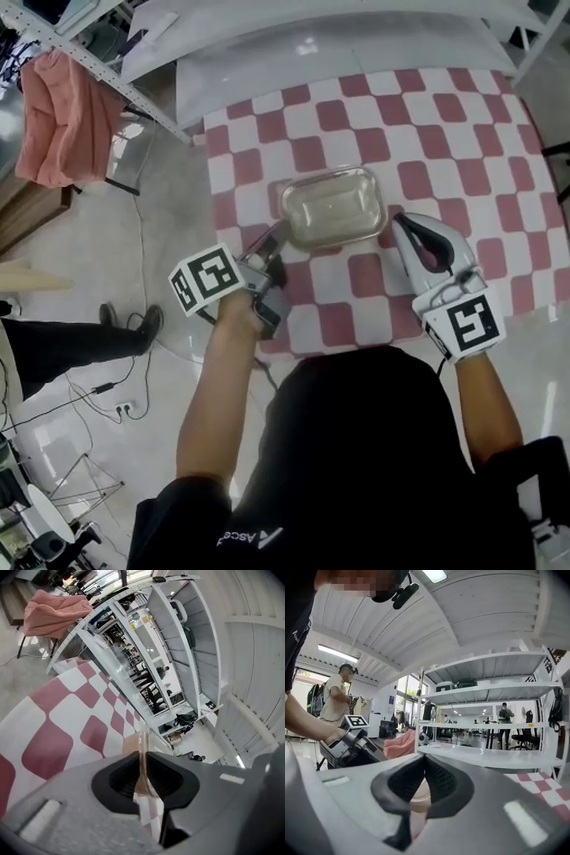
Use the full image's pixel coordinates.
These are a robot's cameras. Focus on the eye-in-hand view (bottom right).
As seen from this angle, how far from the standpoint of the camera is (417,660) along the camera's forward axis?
2415mm

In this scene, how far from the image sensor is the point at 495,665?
0.975 m

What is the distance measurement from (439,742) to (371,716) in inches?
129.72

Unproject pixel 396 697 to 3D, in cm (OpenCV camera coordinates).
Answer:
(-199.6, -99.3, 518.4)

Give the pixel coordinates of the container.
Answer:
(420, 797)

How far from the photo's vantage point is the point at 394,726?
465.8 centimetres

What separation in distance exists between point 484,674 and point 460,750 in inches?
53.09

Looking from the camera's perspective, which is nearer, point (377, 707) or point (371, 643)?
point (371, 643)

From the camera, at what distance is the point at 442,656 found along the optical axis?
1917mm

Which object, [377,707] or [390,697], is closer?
[377,707]

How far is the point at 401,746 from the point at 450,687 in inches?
53.87

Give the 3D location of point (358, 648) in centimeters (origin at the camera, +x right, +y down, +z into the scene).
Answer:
(-183.4, -172.0, 149.9)

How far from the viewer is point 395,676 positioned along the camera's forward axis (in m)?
2.954

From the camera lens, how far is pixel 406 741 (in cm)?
201.6

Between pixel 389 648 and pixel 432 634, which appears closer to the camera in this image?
pixel 432 634

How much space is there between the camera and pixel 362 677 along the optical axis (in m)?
3.137

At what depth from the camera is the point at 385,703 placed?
4.384m

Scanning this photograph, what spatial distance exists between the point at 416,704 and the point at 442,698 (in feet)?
18.905
